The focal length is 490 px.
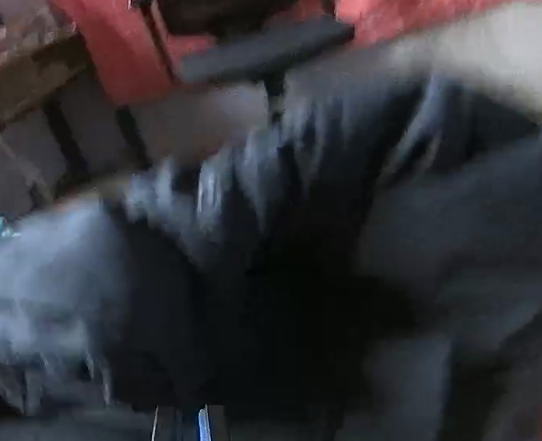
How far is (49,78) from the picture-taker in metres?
1.360

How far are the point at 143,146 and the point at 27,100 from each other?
76.2 centimetres

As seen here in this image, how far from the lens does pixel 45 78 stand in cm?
133.2

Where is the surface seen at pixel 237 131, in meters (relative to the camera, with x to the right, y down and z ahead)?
(-0.126, -0.348, 1.904)

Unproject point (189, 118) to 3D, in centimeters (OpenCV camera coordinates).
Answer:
(-31.1, -40.7, 189.4)

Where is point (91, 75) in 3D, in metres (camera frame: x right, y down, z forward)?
(-0.614, -0.532, 1.617)

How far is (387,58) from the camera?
1728 millimetres

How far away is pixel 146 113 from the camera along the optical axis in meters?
1.895

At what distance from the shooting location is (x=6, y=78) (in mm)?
1137

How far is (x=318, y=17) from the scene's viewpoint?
1404 millimetres

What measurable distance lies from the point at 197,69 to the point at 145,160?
0.814m

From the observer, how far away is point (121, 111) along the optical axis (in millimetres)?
1862

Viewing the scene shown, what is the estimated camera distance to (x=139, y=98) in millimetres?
1739

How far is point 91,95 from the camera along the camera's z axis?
184.7 centimetres
